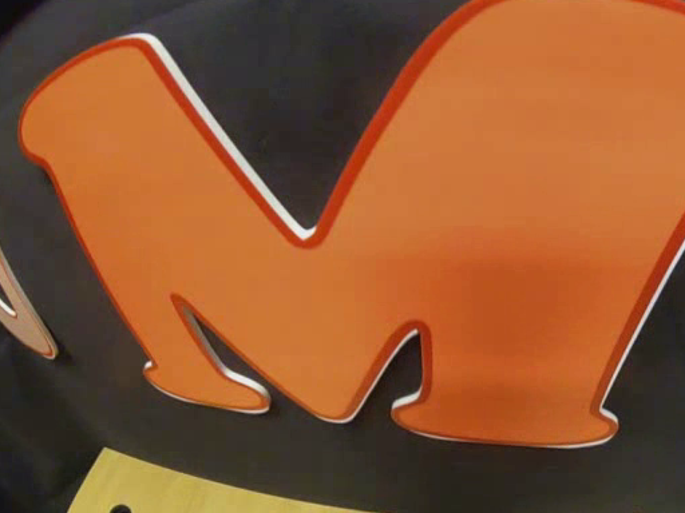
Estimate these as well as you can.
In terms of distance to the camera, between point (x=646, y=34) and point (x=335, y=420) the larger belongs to point (x=335, y=420).
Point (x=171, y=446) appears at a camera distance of 0.458 metres.
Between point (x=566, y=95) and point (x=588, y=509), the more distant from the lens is point (x=588, y=509).
